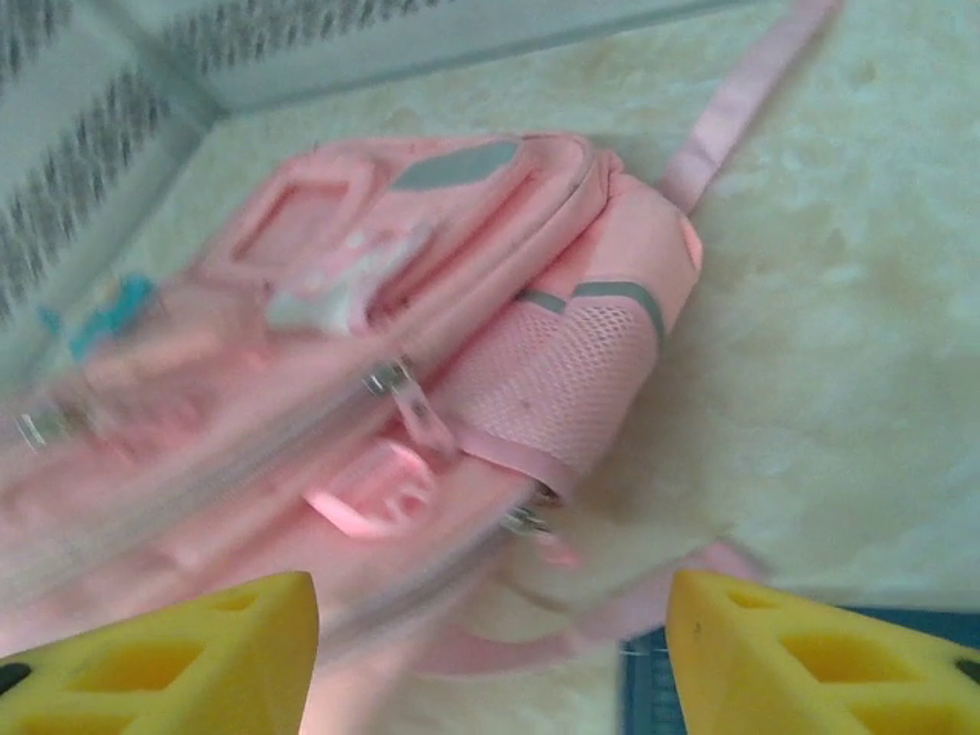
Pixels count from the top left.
[request] After rotating the image 360 degrees, does the zip slider located at (423, 421) appear to the left of the grey strip located at (623, 290)?
[reply] Yes
[request] Which is nearer to bumping into the top border of the picture: the grey strip located at (623, 290) or the zip slider located at (423, 421)?
[reply] The grey strip
[request] Would the backpack located at (339, 437) be on the right or left hand side of a person facing the camera head-on?
[reply] Right
[request] If arms enter from the left and right edges of the photo and the nearer arm always does the grasp, should the left arm take the backpack located at (339, 437)?
[reply] Yes
